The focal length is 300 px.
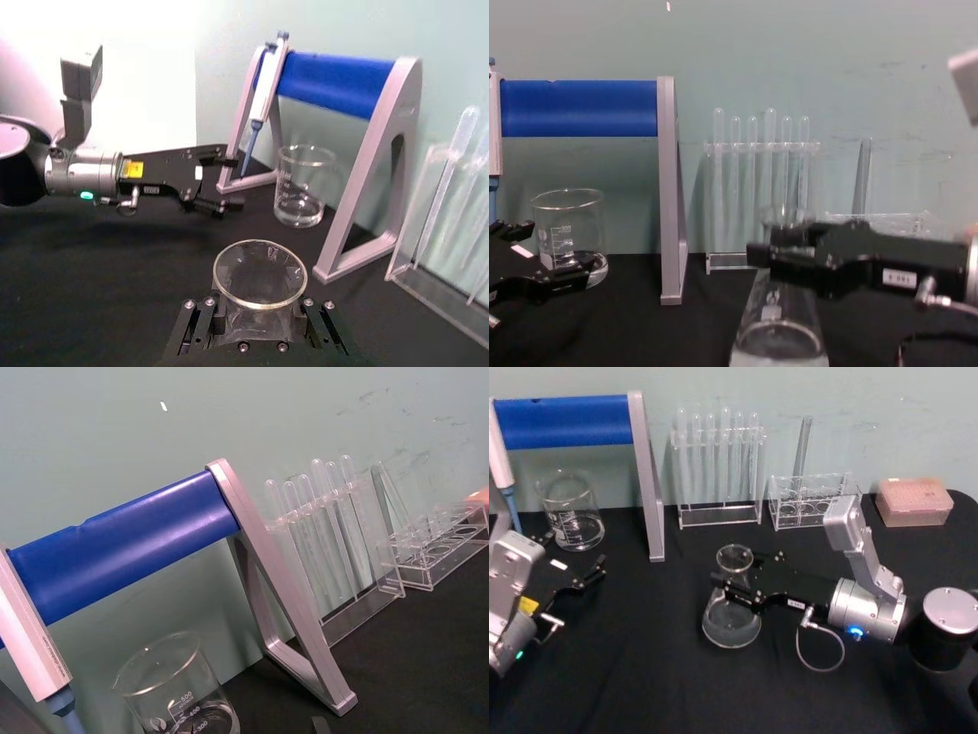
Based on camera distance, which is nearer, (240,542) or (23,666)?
(23,666)

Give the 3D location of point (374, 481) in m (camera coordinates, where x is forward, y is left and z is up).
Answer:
(0.592, -0.255, 0.126)

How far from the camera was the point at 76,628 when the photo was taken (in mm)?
419

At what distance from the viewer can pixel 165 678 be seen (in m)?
0.329

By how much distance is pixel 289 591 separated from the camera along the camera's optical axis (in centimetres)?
32.9

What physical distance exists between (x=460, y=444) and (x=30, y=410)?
33.07 inches

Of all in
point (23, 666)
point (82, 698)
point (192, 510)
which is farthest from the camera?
point (82, 698)

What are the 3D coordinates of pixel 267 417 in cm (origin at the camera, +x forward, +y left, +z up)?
(50.9, -3.7, 21.7)

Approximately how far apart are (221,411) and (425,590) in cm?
44.8

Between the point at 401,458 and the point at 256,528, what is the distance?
1.554 feet

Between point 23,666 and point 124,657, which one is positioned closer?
point 23,666

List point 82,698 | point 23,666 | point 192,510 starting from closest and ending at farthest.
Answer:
point 23,666, point 192,510, point 82,698

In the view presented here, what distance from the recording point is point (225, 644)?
0.508 meters

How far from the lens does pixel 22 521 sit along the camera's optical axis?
0.391m

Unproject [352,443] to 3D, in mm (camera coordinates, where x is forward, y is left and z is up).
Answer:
(578, -204, 198)

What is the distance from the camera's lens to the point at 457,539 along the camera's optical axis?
1.979 feet

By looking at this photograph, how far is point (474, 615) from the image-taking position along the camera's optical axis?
0.420 meters

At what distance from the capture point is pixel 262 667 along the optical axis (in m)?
0.479

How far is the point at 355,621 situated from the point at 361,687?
0.138 metres

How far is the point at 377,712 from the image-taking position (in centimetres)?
34.4

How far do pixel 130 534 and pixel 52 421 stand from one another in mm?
244

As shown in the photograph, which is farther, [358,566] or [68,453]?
[358,566]
